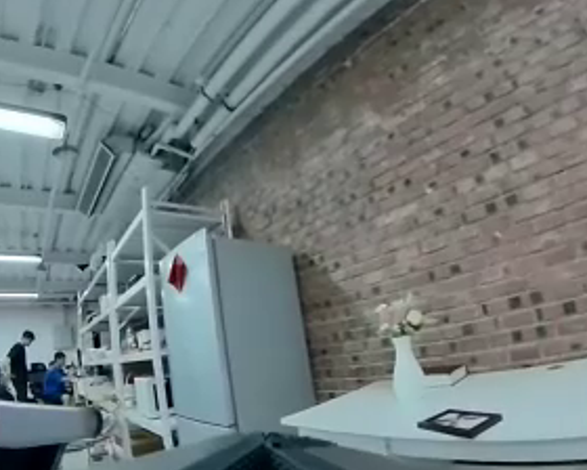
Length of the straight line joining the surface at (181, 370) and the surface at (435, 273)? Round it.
roughly 1.2 metres
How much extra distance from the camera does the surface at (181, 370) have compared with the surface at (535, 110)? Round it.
roughly 0.4 metres
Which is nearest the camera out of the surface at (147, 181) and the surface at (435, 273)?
the surface at (435, 273)
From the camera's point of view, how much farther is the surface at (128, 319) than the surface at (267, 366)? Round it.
roughly 1.0 metres
